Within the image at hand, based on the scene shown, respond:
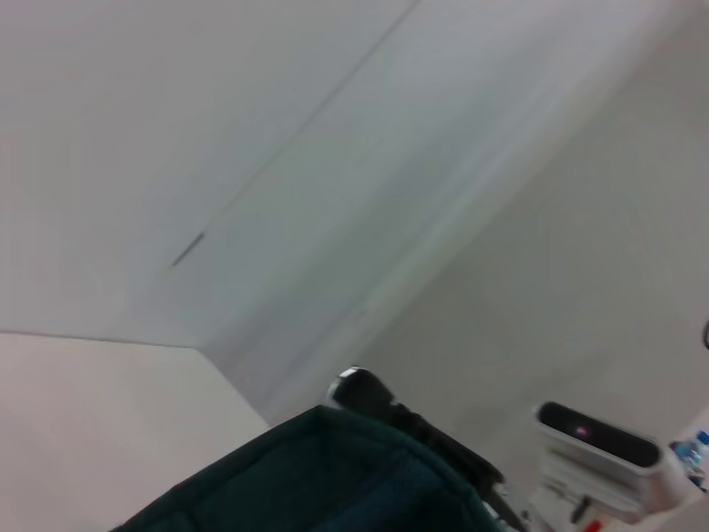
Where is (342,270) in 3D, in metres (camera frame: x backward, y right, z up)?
(-1.048, -0.007, -0.003)

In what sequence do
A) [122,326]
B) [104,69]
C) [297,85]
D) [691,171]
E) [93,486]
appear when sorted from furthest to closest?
1. [691,171]
2. [122,326]
3. [297,85]
4. [93,486]
5. [104,69]

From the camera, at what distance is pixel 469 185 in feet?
4.01

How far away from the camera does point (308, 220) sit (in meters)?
0.80

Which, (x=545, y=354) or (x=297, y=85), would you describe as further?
(x=545, y=354)

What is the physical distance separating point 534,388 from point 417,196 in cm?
77.2

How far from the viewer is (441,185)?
1093 millimetres

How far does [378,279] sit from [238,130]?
28.25 inches

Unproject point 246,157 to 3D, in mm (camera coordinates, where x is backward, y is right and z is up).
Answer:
(-597, -89, 98)

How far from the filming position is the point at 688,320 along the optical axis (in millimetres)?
1582

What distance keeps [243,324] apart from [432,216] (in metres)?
0.44

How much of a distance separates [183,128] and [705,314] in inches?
57.06

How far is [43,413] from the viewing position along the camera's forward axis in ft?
1.67

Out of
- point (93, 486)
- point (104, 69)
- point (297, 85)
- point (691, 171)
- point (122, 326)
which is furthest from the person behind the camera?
point (691, 171)

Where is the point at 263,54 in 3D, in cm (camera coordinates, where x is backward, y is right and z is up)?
(-50.5, -6.2, 15.9)

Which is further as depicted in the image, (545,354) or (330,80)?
(545,354)

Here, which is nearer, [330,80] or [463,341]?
[330,80]

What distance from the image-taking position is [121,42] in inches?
15.76

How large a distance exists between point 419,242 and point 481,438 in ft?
2.00

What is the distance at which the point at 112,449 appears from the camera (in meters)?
0.54

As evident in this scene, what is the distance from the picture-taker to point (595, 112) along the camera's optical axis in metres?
1.59

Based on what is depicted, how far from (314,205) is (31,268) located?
34.7 cm

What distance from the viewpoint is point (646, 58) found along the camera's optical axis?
1.56 metres
